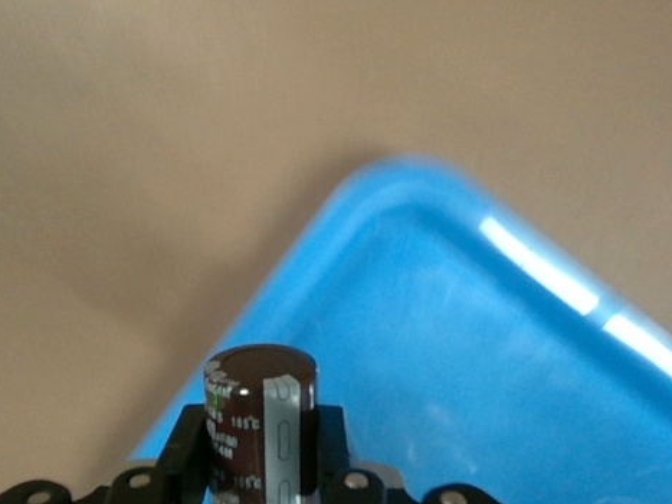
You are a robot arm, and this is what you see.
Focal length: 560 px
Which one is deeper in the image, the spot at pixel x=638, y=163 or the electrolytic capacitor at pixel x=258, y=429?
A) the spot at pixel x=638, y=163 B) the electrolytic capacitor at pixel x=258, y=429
A
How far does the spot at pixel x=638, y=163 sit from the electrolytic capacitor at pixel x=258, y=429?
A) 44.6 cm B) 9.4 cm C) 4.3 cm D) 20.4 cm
D
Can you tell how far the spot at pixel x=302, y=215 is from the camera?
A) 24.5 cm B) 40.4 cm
A
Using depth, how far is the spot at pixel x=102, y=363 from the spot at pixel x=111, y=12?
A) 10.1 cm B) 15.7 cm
B
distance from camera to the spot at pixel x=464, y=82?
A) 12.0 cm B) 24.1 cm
B
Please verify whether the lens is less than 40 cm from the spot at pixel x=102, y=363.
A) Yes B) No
A
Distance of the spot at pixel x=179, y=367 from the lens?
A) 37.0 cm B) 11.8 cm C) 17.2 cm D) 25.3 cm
D
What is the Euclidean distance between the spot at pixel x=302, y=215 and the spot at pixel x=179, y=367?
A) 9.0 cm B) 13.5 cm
A
